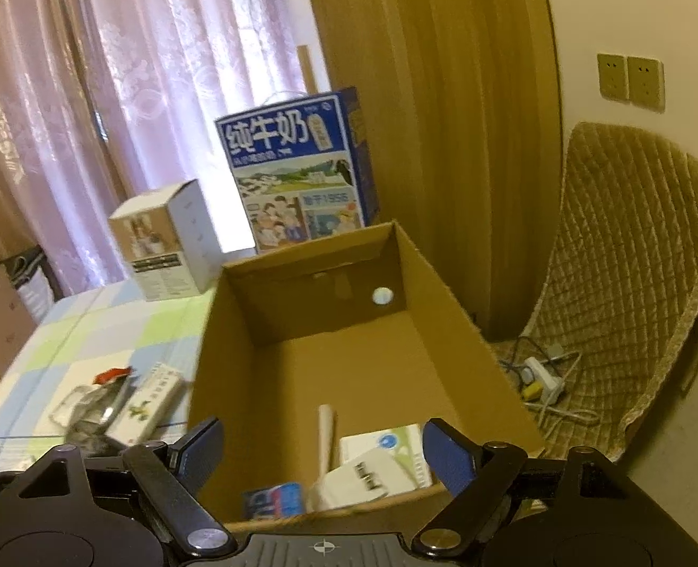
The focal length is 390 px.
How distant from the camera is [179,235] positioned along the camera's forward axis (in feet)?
2.027

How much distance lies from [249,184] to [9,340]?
3.953 feet

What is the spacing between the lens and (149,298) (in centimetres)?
68.7

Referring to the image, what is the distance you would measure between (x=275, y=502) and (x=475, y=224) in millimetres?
739

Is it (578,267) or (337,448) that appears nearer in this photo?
(337,448)

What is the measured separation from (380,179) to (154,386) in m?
0.564

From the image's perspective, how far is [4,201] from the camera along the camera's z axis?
4.428ft

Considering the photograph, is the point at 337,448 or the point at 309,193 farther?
the point at 309,193

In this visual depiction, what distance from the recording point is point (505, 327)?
101.4 cm

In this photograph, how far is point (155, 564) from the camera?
0.042 metres

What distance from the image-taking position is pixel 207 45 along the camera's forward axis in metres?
1.252

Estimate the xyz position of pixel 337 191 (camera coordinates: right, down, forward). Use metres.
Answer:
(-0.017, -0.147, 0.624)

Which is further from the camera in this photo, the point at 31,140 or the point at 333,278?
the point at 31,140

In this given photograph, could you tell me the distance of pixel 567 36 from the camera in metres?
0.622

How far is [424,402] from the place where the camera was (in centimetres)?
39.0

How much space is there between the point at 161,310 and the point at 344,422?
17.28 inches

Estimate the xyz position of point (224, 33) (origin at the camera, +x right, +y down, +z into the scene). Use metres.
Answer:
(-0.441, -0.956, 1.235)

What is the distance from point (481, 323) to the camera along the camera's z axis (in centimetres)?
99.1

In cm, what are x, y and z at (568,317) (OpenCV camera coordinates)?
(47.8, 6.2, 77.5)

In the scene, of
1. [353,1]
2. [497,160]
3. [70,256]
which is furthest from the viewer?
[70,256]

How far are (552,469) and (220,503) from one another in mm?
233

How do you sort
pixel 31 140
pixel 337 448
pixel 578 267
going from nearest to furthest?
1. pixel 337 448
2. pixel 578 267
3. pixel 31 140

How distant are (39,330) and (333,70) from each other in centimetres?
82.5
